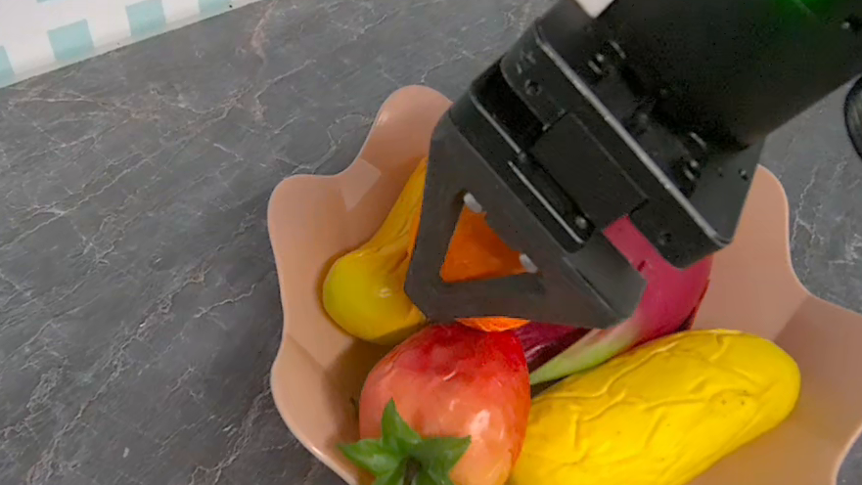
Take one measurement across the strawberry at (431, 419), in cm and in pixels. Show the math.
Actual size ≈ 5.6 cm
Opposite edges: (360, 395), (520, 449)
Apparent size = √((520 − 360)² + (449 − 395)²) = 169 px
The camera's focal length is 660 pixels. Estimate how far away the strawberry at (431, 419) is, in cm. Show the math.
Distance = focal length × actual size / apparent size = 660 × 5.6 / 169 = 21.9 cm
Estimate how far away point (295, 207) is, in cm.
29.3
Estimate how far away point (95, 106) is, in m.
0.429
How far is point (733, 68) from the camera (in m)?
0.152
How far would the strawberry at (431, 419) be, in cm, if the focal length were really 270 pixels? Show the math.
Distance = focal length × actual size / apparent size = 270 × 5.6 / 169 = 8.9 cm
